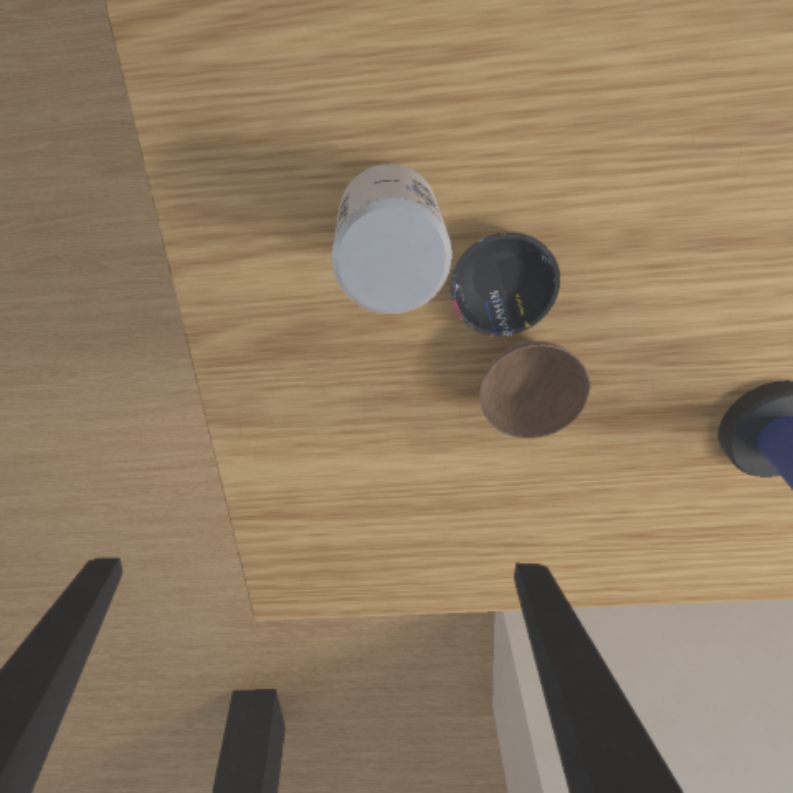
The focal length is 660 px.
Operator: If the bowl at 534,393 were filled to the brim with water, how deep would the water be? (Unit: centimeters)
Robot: 3.9
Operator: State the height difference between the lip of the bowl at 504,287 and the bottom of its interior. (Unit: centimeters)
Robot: 2.1
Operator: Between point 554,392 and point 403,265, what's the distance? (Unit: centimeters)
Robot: 22.4
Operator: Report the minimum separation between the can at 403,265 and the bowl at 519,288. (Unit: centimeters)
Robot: 2.4
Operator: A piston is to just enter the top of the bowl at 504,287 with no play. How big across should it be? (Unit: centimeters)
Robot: 7.5
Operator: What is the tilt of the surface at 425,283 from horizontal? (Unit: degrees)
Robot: 2
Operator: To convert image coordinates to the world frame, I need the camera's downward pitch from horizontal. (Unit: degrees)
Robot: 60
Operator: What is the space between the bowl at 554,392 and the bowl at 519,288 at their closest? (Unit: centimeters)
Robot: 0.8
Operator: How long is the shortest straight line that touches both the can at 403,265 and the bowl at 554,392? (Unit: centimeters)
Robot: 9.8
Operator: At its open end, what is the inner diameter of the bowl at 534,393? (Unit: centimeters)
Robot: 8.4
